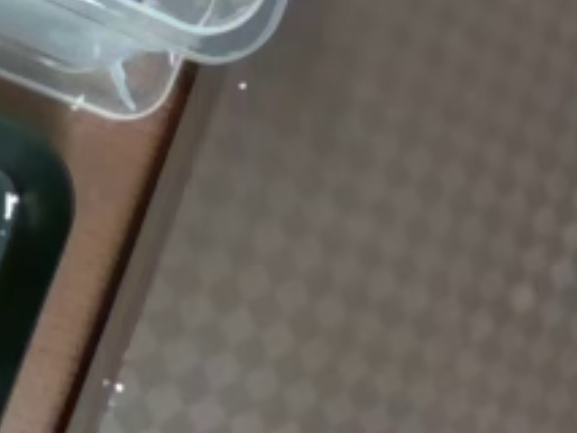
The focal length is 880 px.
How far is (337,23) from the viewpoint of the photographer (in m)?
0.35

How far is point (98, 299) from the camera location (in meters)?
0.30

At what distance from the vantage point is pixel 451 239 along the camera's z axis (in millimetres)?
376

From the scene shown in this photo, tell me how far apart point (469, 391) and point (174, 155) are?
0.16 m

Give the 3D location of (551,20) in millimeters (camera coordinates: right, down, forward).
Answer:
(114, -87, 403)

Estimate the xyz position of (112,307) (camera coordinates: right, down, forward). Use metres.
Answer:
(-0.063, 0.032, 0.306)

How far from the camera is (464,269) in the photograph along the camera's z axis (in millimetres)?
378

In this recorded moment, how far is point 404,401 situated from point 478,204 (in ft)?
0.29

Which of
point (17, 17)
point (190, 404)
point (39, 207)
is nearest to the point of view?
point (17, 17)

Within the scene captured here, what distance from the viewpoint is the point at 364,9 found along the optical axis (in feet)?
1.18

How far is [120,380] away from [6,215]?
7.0 cm

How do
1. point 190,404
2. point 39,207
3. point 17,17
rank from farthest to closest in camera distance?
point 190,404 > point 39,207 > point 17,17

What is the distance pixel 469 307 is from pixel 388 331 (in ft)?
0.14

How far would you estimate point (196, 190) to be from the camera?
322mm

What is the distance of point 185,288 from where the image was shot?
0.32 m

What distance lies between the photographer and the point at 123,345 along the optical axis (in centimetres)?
30.7

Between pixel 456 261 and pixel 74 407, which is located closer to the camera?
pixel 74 407

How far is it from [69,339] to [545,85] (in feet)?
0.78

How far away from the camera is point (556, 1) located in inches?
15.95

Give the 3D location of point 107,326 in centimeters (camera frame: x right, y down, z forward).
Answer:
(-6.4, 3.9, 30.4)

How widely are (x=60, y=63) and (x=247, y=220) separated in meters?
0.09

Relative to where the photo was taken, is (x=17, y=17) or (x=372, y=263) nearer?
(x=17, y=17)
